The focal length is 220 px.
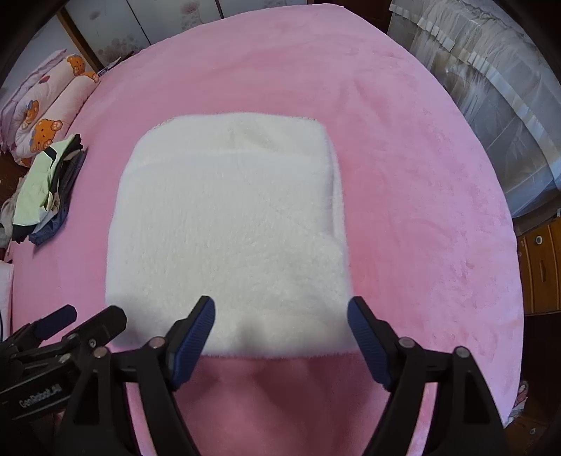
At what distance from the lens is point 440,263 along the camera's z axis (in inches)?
8.57

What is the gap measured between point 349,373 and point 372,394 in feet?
0.149

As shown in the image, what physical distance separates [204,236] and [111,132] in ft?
1.697

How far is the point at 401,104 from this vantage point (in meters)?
0.291

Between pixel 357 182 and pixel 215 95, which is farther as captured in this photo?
pixel 215 95

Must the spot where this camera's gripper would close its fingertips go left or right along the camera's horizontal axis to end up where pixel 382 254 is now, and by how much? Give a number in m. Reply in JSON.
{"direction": "right", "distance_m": 0.118}

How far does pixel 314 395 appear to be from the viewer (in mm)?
194

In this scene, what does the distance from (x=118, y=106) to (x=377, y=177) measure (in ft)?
2.533

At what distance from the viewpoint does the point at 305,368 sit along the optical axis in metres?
0.205

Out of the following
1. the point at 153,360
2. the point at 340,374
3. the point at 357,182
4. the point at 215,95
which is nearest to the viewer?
the point at 153,360

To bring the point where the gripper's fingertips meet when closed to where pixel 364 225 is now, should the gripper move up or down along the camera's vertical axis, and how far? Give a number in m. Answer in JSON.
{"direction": "up", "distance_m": 0.056}

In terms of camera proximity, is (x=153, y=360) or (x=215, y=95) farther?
(x=215, y=95)

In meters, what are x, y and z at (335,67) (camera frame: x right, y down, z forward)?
(0.117, -0.374, 0.342)

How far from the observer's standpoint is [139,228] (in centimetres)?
20.7

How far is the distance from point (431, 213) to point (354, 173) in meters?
0.120

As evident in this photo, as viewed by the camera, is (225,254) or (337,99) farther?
(337,99)

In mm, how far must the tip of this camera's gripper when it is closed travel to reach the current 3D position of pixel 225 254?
99

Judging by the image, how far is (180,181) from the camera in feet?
0.759

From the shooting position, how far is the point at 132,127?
1.234 feet

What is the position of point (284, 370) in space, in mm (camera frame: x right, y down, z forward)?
(3, 141, 206)

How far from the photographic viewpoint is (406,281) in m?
0.221

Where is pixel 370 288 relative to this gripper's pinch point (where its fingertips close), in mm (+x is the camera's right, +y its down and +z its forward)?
(99, 17, 96)

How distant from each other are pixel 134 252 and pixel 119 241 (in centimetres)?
3.1

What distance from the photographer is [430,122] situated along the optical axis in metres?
0.273

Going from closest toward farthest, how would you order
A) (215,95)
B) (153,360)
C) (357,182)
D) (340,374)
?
(153,360), (340,374), (357,182), (215,95)

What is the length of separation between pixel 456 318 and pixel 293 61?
0.570 metres

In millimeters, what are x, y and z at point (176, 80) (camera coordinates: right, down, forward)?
(-287, -441, 419)
